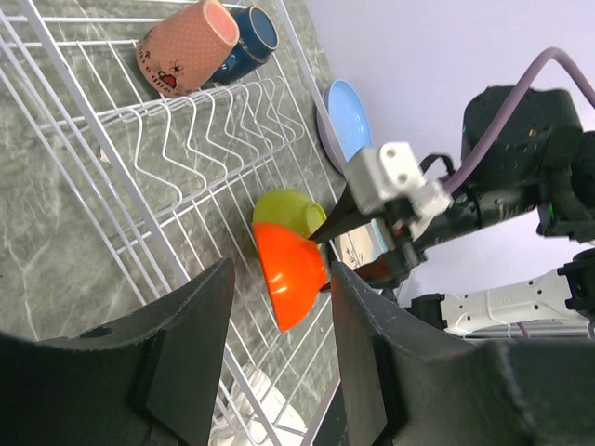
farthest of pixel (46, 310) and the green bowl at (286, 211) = the green bowl at (286, 211)
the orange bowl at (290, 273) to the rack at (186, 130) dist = 220 millimetres
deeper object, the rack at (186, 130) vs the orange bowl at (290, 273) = the rack
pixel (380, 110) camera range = 823 millimetres
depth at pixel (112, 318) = 310 millimetres
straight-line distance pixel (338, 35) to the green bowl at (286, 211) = 543 millimetres
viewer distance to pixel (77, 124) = 320 millimetres
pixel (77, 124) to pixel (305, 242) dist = 231 millimetres
